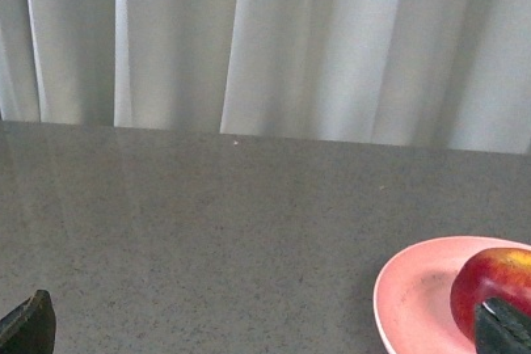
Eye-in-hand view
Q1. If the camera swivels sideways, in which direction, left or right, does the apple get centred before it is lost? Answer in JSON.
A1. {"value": "right"}

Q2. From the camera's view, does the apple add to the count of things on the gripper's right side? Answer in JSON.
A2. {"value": "yes"}

